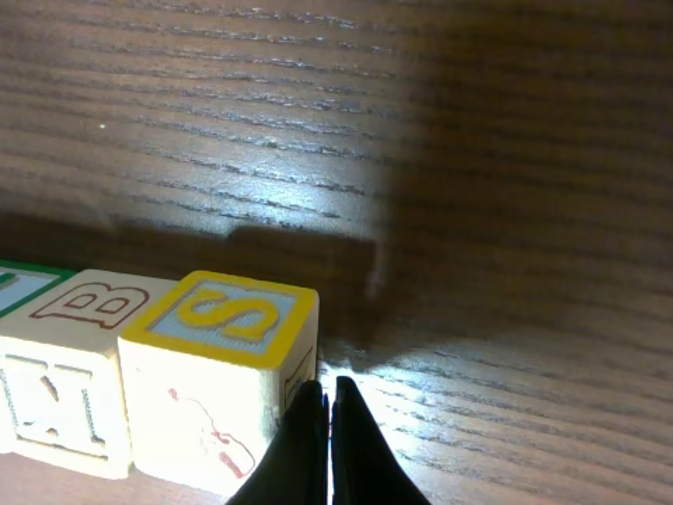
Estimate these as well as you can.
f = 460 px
[request] Can you see whether pixel (579, 163) or pixel (460, 480) is farther from the camera? Reply in plain English.
[reply] I think pixel (460, 480).
[request] Estimate depth: pixel (209, 349). Reply in plain English.
[reply] Its depth is about 7.5 cm.
[request] What depth does the camera see pixel (352, 87) at? Reply in plain English.
[reply] The camera is 8.2 cm from pixel (352, 87).
[request] Under 4 cm from the camera, pixel (481, 288)? (Y/N)
[reply] N.
[request] Need depth of pixel (604, 187) from the camera. Reply in plain English.
[reply] Around 8.0 cm.
